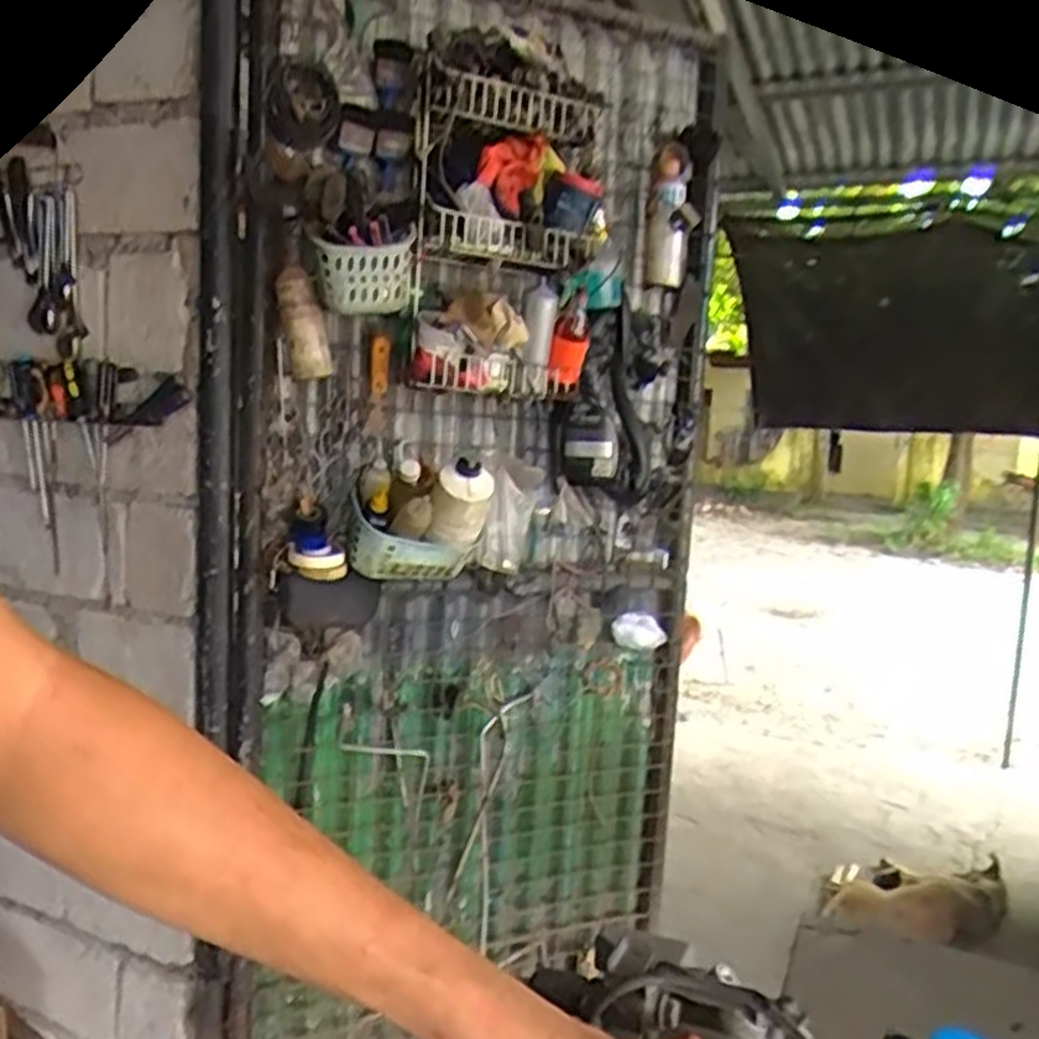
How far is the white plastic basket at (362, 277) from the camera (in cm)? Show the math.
Edges: (314, 269), (413, 269)
Physical size ≈ 15.3 cm
Size in the image = 413 - 314 = 99 px
Focal length ≈ 900 px
Depth = focal length · physical size / size in the image = 900 · 15.3 / 99 = 139.1 cm
